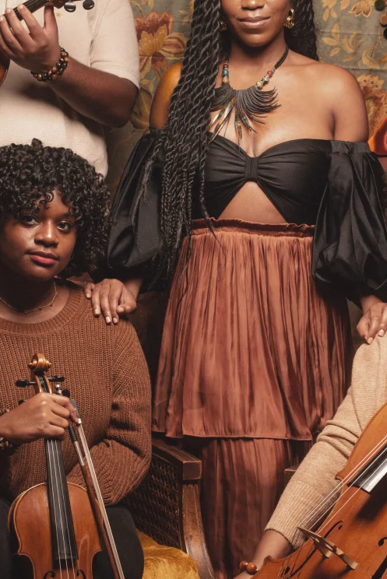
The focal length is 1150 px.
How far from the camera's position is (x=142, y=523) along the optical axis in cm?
270

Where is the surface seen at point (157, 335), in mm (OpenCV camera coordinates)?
(-102, 130, 3296)

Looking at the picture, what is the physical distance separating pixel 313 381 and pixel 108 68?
968 millimetres

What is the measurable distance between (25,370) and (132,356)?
0.26m

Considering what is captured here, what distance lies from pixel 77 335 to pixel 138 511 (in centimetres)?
51

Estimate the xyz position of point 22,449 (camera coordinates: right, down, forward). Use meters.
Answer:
(-0.34, 0.32, 2.32)

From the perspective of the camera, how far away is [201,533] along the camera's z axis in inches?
97.7

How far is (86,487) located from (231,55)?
1.19 m

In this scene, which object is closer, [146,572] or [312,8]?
[146,572]

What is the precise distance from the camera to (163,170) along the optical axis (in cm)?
275

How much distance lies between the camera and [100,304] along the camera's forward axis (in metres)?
2.56

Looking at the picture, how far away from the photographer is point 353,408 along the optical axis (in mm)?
2272

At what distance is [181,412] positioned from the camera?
2.69 meters

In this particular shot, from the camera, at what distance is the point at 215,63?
2.83 metres

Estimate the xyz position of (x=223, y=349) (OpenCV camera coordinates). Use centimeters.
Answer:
(7, 14, 269)

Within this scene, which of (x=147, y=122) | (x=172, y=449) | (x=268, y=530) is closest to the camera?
(x=268, y=530)

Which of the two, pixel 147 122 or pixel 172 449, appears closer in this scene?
pixel 172 449

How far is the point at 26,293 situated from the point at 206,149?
59cm

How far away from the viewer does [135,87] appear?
302 cm

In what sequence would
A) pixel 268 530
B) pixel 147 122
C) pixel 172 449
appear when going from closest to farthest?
1. pixel 268 530
2. pixel 172 449
3. pixel 147 122

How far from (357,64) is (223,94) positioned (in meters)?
0.70

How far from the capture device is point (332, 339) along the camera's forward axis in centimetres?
274
